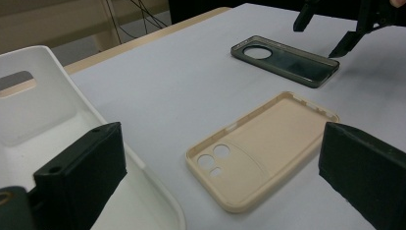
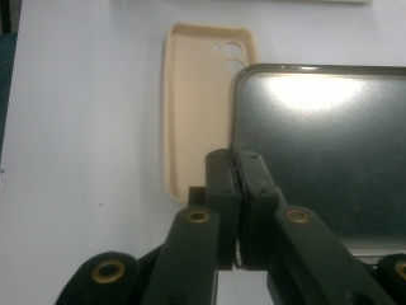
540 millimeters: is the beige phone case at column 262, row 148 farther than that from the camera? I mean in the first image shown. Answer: No
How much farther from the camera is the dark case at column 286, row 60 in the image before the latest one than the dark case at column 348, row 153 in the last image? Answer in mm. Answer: 209
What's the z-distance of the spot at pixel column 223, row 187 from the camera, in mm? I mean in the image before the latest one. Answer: 190
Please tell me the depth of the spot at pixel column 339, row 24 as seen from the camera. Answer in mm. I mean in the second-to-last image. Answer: 461
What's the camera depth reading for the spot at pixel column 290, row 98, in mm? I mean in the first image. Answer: 278
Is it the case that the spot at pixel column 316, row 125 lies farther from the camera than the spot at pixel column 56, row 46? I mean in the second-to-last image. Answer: No
